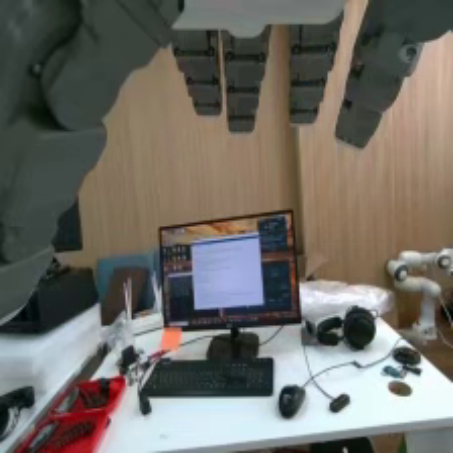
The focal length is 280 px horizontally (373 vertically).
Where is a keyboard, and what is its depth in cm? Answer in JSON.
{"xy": [241, 377], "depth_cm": 90.4}
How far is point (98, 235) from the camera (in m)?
2.682
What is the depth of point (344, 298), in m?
1.099
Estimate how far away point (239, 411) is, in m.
0.794
